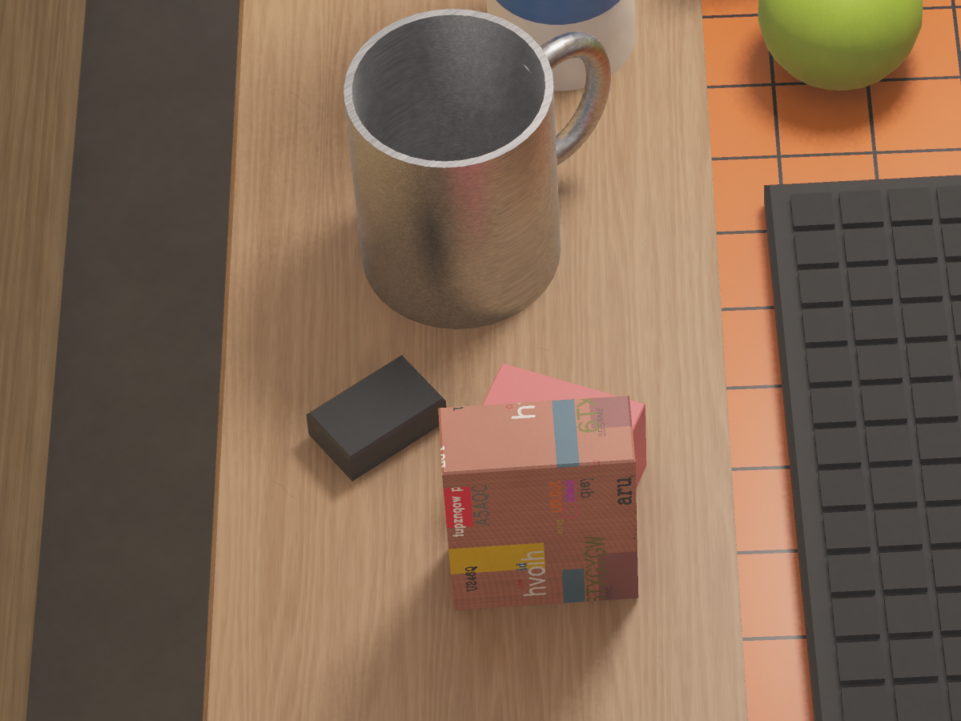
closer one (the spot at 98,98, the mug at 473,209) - The mug at 473,209
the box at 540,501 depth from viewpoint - 4.6 feet
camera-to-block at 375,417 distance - 4.9 feet
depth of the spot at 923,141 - 5.2 feet
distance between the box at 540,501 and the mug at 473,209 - 0.4 feet
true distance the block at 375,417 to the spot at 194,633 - 3.6 feet
